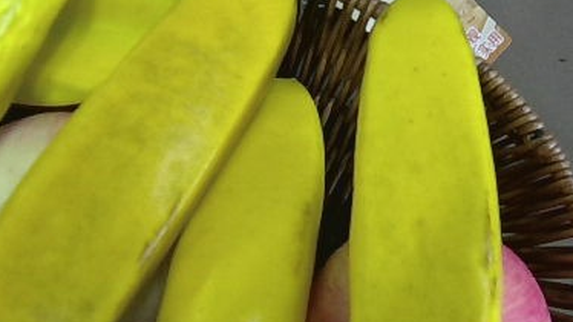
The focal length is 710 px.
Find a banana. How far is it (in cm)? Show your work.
Position in the image: (425, 236)
Opposite edges: (350, 265), (500, 265)
Size in pixels = 500 − 350 = 150 px
Real size ≈ 3.6 cm
Distance from the camera = focal length × real size ÷ size in pixels = 710 × 3.6 ÷ 150 = 17.0 cm
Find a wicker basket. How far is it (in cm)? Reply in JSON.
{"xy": [547, 226], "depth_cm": 24.7}
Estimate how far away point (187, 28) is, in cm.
19.3
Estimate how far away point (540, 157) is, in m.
0.238
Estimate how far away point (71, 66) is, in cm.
21.5
